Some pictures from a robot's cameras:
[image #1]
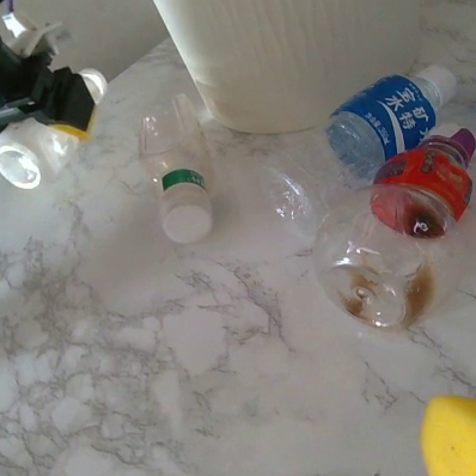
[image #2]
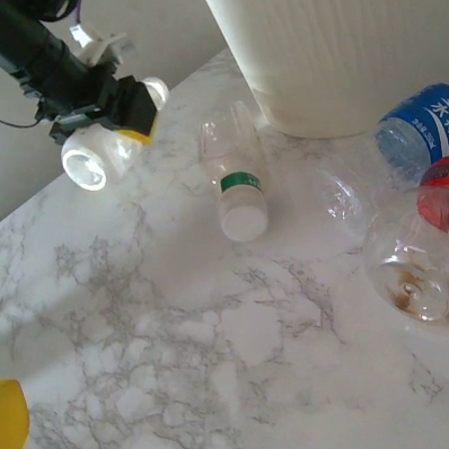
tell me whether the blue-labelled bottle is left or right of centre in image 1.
Right
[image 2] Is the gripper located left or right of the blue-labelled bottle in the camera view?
Left
